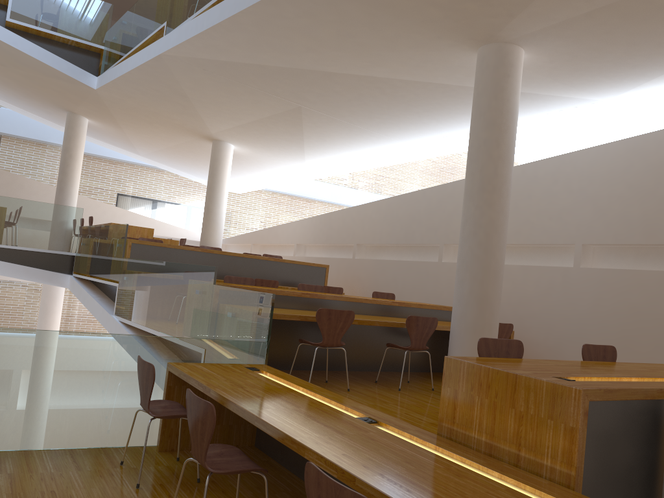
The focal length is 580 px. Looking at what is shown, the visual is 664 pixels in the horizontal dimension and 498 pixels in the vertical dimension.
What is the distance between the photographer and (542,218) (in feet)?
22.5

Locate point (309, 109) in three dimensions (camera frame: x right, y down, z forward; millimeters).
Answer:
(-323, -2020, 8314)

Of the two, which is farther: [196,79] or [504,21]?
[196,79]

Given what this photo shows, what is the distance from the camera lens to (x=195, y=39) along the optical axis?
650 centimetres

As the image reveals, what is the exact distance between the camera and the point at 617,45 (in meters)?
5.01

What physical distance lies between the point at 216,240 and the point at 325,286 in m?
3.54

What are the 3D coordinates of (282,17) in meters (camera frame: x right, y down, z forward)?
(-0.47, -2.20, 5.48)

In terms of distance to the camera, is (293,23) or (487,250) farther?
(293,23)

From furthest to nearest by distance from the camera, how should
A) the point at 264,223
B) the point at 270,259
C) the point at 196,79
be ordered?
the point at 264,223 → the point at 270,259 → the point at 196,79

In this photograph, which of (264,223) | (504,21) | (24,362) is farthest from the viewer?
(264,223)

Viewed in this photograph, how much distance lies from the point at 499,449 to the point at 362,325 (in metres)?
3.73

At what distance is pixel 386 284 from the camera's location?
9230mm

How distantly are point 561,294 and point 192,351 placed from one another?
431 cm

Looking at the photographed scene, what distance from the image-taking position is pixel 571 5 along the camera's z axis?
444 centimetres

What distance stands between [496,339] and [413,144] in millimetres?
6194

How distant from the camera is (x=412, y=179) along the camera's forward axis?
9.21 m

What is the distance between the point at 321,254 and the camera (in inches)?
452

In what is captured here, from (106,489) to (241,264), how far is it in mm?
5454

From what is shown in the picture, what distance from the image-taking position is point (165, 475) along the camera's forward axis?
3514 mm

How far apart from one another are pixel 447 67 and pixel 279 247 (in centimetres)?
761

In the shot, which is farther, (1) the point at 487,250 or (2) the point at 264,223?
(2) the point at 264,223

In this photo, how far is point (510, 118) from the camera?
5.24m

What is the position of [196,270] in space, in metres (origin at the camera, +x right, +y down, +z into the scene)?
(-1.34, 0.21, 5.69)
